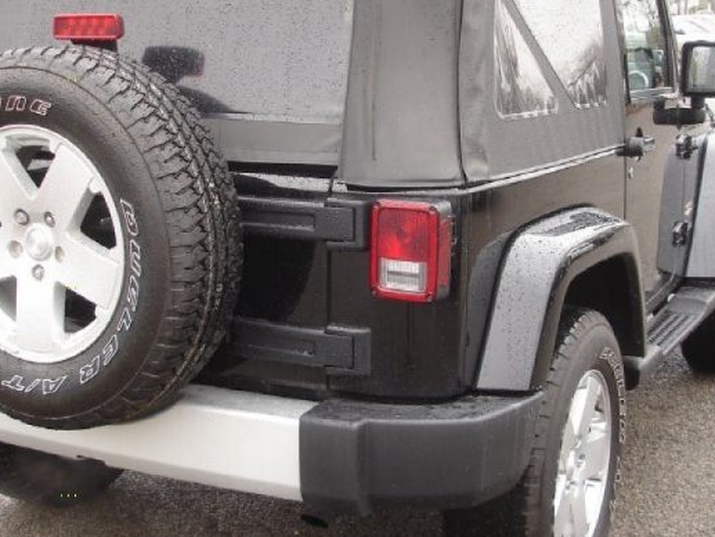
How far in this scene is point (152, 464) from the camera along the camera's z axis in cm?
261

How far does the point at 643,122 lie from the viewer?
3.89m

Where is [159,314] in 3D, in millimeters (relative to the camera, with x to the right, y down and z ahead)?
(-429, 100, 2305)

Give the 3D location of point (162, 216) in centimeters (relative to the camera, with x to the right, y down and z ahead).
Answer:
(-42, -11, 228)

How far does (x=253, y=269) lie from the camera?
2.64m

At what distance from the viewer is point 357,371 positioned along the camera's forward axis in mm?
2550

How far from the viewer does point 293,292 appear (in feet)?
8.54

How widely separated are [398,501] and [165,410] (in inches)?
23.5

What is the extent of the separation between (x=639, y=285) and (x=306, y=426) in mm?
1336

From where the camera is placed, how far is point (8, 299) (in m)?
2.62

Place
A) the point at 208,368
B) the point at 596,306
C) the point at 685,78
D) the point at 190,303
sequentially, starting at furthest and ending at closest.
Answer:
the point at 685,78 > the point at 596,306 > the point at 208,368 > the point at 190,303

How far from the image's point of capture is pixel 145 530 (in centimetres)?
350

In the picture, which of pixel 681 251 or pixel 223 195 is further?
pixel 681 251

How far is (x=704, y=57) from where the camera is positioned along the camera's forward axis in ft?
13.7

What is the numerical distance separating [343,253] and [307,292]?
14 cm

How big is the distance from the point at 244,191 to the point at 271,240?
0.47 feet

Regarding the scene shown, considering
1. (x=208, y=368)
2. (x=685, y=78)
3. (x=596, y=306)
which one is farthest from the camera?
(x=685, y=78)

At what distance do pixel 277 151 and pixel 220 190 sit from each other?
0.27m

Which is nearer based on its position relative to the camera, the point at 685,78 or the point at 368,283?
the point at 368,283

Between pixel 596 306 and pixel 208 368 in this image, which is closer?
pixel 208 368

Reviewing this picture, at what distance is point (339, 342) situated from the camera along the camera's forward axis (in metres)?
2.55

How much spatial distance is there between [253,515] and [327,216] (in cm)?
147

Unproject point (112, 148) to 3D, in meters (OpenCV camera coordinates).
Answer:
(-0.53, -0.26, 2.30)
